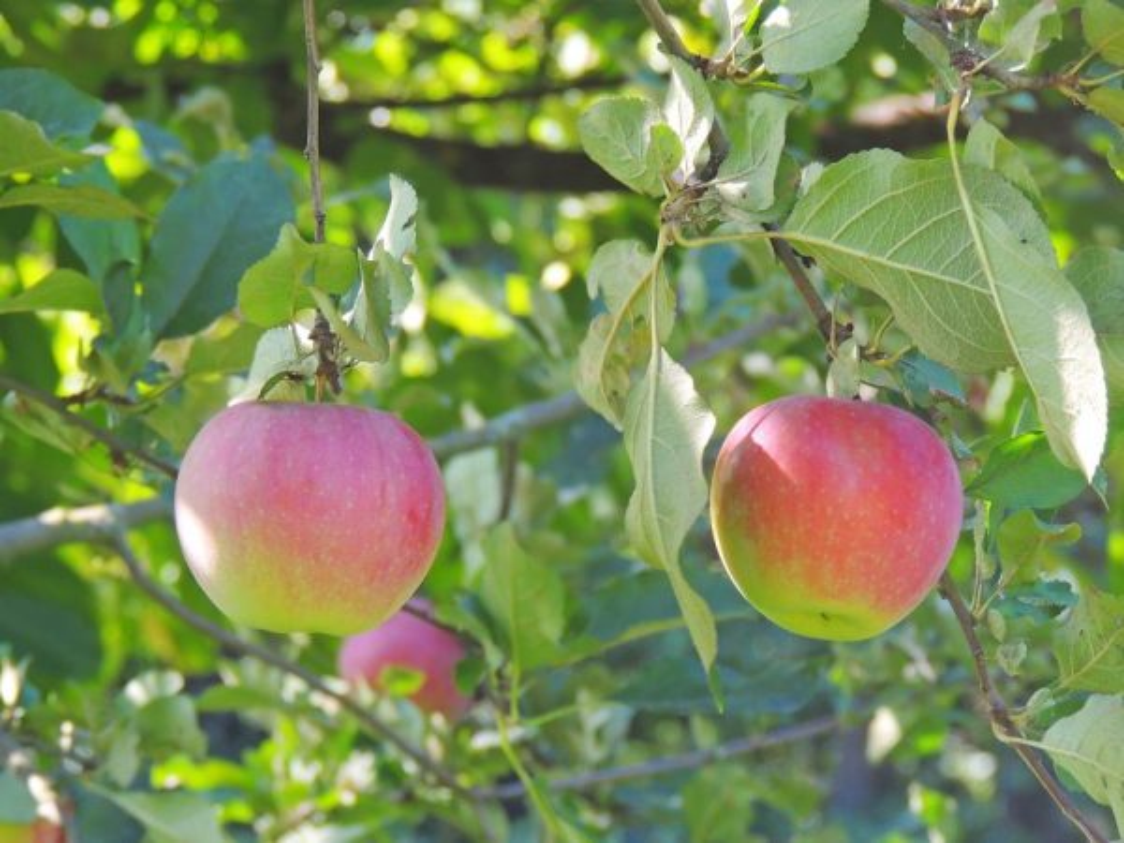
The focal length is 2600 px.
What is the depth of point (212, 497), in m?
0.701
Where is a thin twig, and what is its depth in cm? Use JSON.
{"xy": [671, 759], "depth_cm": 113.9}
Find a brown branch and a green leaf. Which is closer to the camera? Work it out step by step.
Brown branch: at (283, 667), depth ≈ 96.7 cm
Green leaf: at (669, 482), depth ≈ 65.9 cm
Depths: 65.9 < 96.7
Answer: green leaf
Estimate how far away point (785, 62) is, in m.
0.679
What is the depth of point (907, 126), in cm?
134.9
